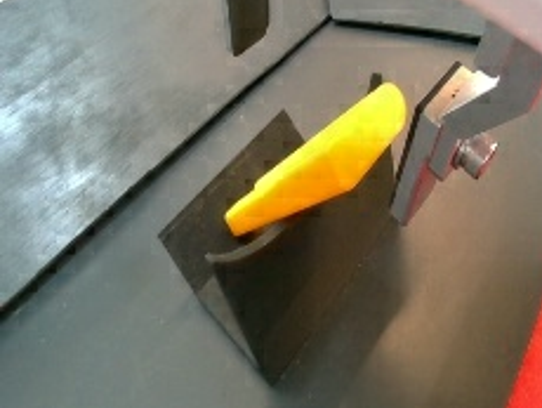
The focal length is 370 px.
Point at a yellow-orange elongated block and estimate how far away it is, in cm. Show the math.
Position in the image: (338, 156)
Edges: (304, 146), (339, 191)
Size in the image = √((339 − 304)² + (191 − 146)²) = 57 px
Real size ≈ 2.1 cm
Distance = focal length × real size / size in the image = 370 × 2.1 / 57 = 13.6 cm
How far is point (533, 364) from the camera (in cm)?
11.7
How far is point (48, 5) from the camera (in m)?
0.377
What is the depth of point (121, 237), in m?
0.326
